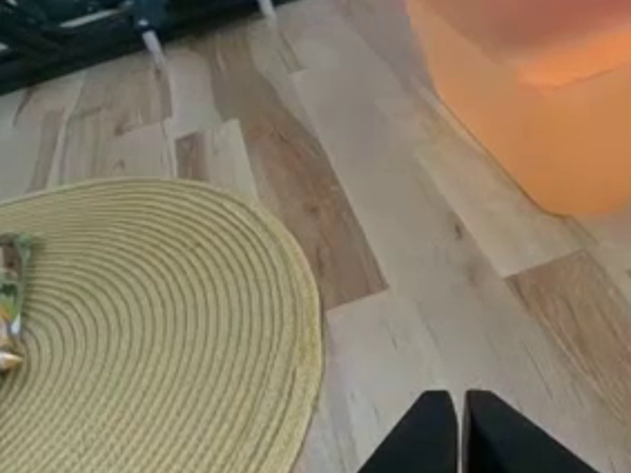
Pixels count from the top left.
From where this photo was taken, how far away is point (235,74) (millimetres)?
Roughly 574 millimetres.

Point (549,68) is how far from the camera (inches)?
Roughly 17.1 inches.

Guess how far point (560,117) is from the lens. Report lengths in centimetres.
Roughly 28.2 centimetres.

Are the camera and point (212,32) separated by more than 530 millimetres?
Yes.

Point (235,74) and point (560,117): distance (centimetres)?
Roughly 33.7 centimetres.

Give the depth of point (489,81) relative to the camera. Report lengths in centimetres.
Roughly 32.7 centimetres.

